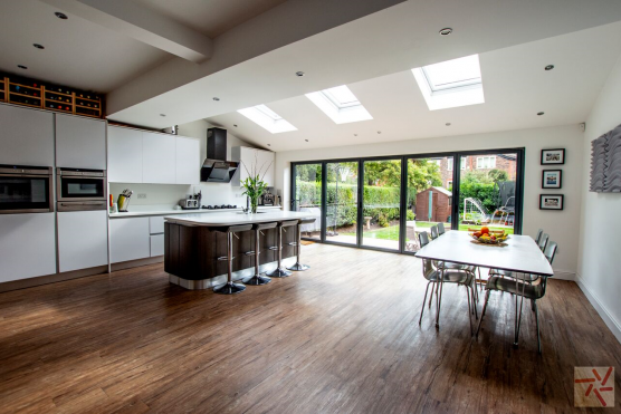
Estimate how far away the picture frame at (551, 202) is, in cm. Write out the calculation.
Edges: (539, 201), (563, 202)
Actual span ≈ 37.0 cm
Span in pixels = √((563 − 539)² + (202 − 201)²) = 24 px
Focal length ≈ 290 px
Distance from the camera = focal length × actual span / span in pixels = 290 × 37.0 / 24 = 447.1 cm
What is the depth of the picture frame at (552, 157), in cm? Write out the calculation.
Edges: (540, 157), (565, 156)
Actual span ≈ 36.8 cm
Span in pixels = √((565 − 540)² + (157 − 156)²) = 25 px
Distance from the camera = focal length × actual span / span in pixels = 290 × 36.8 / 25 = 426.9 cm
